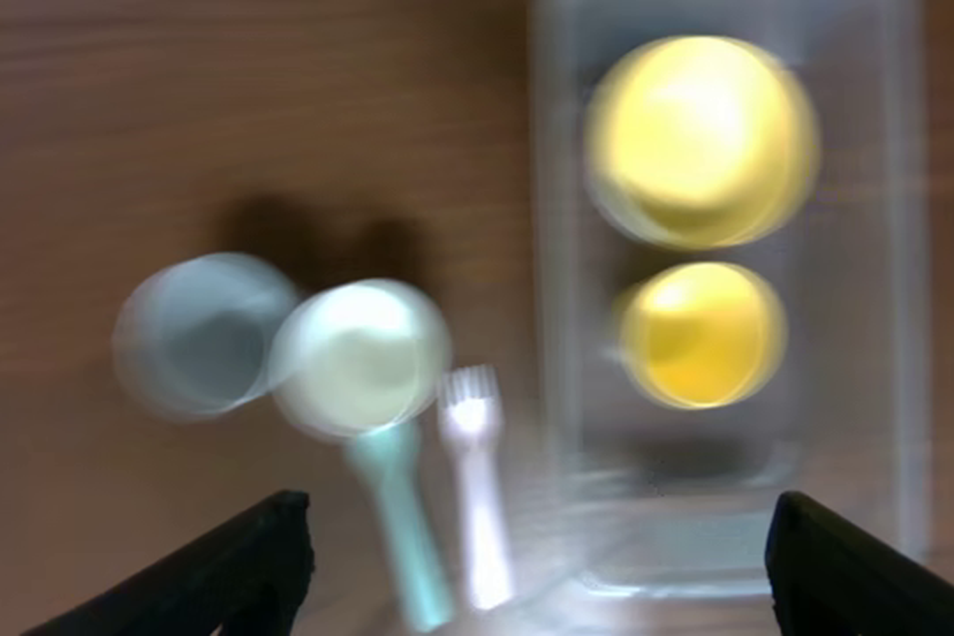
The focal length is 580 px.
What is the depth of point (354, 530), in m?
0.377
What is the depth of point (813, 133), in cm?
39.2
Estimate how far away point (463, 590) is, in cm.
38.2
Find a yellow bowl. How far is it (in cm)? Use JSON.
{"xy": [700, 131], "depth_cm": 34.3}
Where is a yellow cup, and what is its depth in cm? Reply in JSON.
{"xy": [700, 315], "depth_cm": 33.1}
